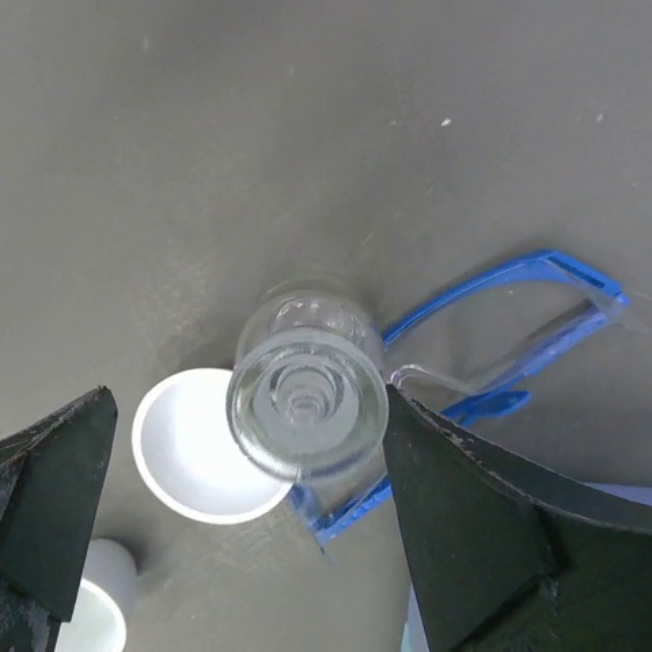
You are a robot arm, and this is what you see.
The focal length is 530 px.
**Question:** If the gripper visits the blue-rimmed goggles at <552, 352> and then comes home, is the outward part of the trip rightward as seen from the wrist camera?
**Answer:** yes

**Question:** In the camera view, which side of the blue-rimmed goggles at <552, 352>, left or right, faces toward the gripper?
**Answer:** left

